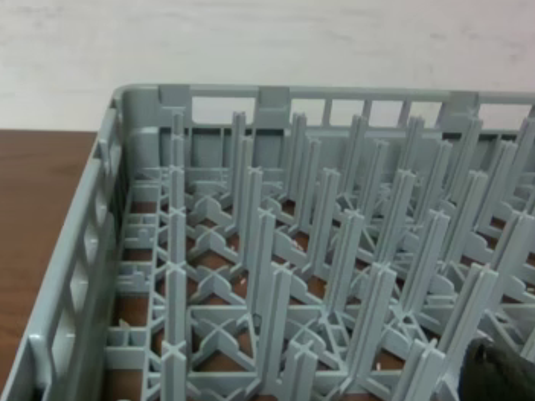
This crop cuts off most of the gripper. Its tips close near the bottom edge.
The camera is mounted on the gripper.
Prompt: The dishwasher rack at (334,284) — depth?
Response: Somewhere near 32.3 centimeters.

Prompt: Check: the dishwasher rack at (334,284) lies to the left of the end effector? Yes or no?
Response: no

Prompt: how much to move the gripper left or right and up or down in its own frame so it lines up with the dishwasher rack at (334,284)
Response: The gripper should go 8.3 centimeters to the right and 11.0 centimeters down.

